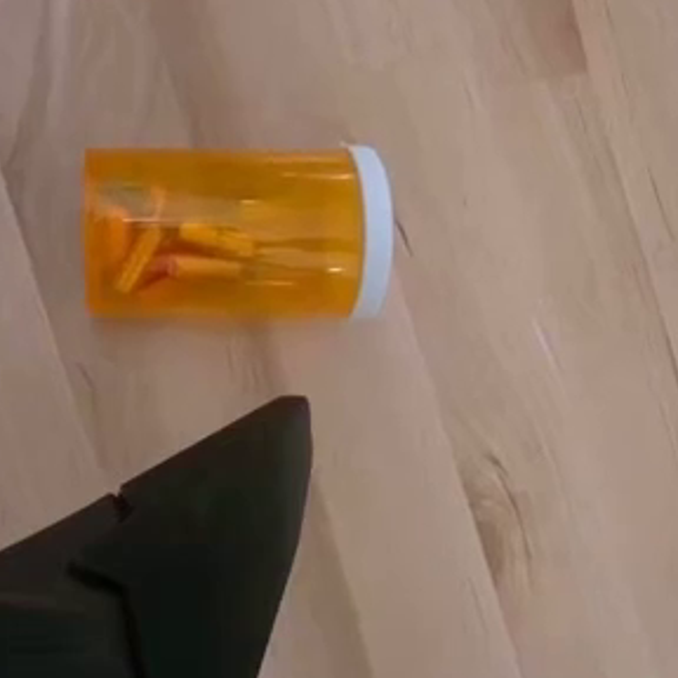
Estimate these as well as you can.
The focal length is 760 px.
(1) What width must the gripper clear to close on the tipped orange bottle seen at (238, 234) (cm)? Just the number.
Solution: 4.0
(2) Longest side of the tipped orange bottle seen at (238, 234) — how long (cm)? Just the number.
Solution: 7.0
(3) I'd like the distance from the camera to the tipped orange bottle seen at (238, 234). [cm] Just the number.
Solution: 18.1
